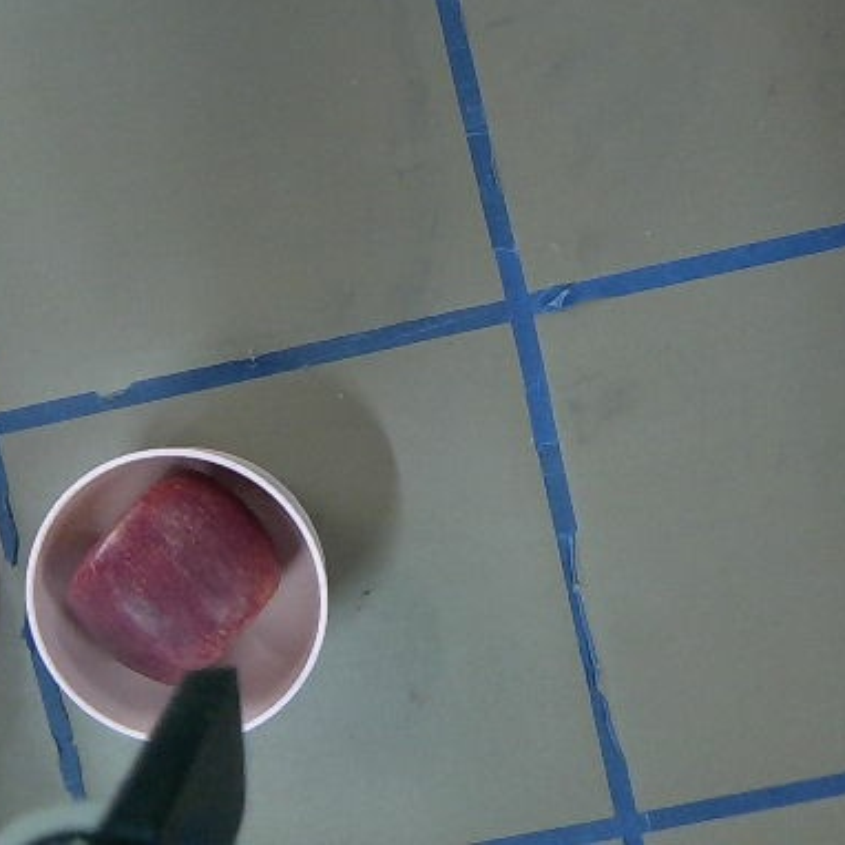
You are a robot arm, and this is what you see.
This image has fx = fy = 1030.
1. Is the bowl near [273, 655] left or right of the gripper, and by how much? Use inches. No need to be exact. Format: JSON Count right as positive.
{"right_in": -4}
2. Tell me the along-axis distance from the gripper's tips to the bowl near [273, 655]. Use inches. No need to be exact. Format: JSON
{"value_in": 10}
